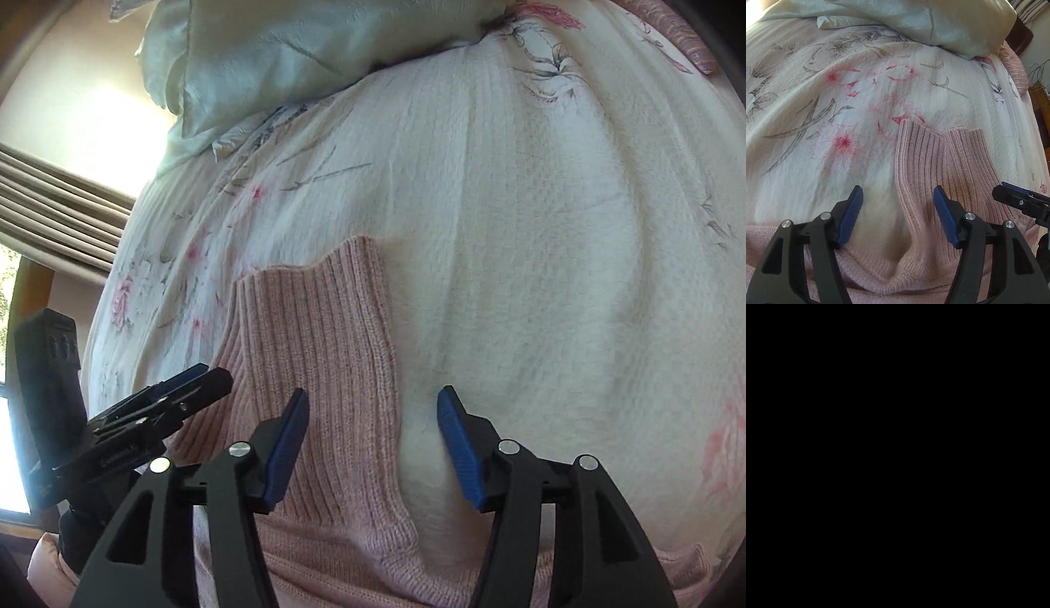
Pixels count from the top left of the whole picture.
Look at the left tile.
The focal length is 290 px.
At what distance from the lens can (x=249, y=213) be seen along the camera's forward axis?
21.0 centimetres

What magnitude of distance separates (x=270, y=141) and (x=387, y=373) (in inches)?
10.08

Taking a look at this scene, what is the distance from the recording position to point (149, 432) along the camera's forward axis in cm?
10.4

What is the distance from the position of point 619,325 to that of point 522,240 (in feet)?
0.205

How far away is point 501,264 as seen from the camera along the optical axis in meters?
0.124

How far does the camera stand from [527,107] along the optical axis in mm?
133

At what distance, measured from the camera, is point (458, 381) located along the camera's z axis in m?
0.117

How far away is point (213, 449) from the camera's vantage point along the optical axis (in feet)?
0.493

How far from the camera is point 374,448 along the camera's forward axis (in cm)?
11.6

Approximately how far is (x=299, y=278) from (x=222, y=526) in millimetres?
132

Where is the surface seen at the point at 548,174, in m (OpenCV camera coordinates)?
(0.098, -0.080, 0.122)

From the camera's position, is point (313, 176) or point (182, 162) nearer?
point (313, 176)

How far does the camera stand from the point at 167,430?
119mm

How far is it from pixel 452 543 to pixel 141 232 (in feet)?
1.929

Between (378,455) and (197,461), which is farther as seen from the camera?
(197,461)

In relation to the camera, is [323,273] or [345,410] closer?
[345,410]

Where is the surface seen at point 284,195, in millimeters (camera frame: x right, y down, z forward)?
(-69, -94, 198)

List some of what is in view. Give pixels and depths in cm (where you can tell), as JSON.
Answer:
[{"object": "bare bedspread", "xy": [536, 280], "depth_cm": 11.5}, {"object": "pale green pillow", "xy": [289, 51]}, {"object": "window", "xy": [7, 452]}]
